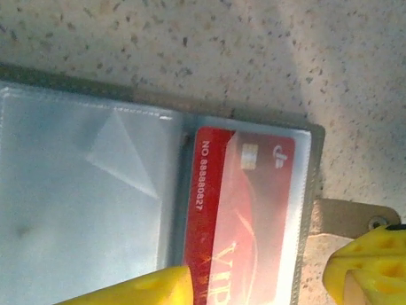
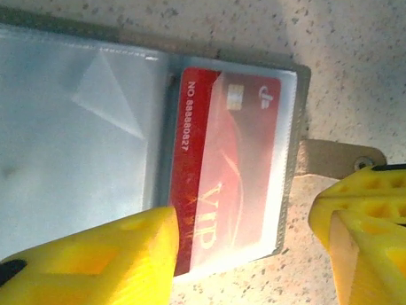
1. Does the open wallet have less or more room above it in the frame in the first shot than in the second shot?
more
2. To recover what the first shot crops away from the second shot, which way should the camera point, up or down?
down
